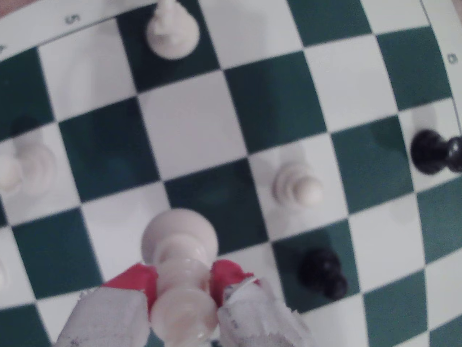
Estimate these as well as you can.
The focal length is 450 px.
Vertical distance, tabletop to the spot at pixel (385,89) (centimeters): 0.0
